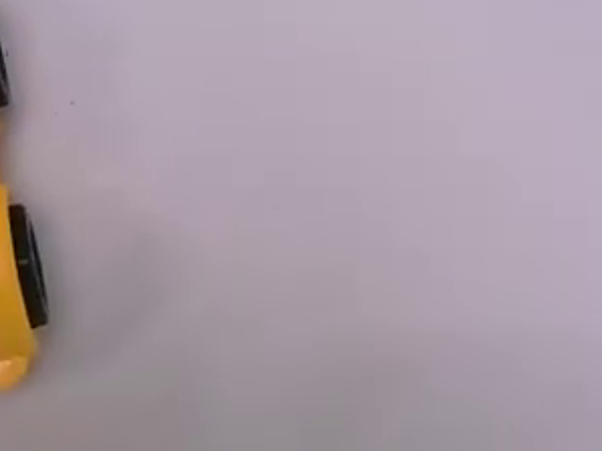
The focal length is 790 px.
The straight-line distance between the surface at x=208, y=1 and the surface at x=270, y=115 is 3 cm.
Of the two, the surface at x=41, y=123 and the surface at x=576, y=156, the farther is the surface at x=576, y=156.
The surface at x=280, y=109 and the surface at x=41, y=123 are 6 cm apart.
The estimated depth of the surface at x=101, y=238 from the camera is 18 cm.
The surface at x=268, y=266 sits 19 cm from the camera.
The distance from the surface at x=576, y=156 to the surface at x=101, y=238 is 12 cm.
